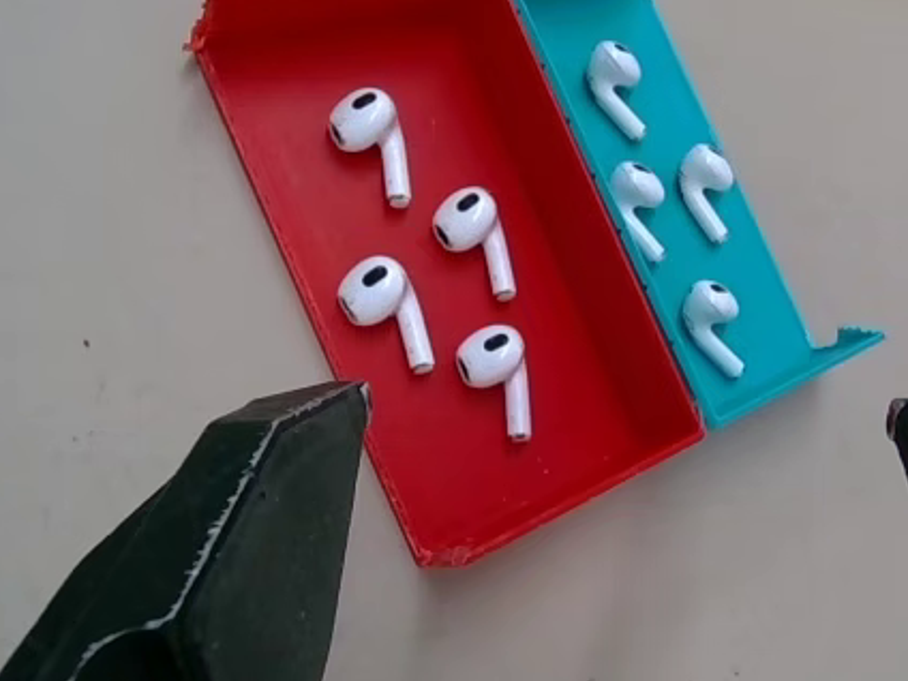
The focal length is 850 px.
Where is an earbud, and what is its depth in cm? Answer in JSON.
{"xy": [365, 116], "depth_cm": 21.3}
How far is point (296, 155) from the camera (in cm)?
21.4
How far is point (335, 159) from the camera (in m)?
0.218
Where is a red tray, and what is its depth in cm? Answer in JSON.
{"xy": [412, 20], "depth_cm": 23.2}
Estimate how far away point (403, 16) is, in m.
0.230
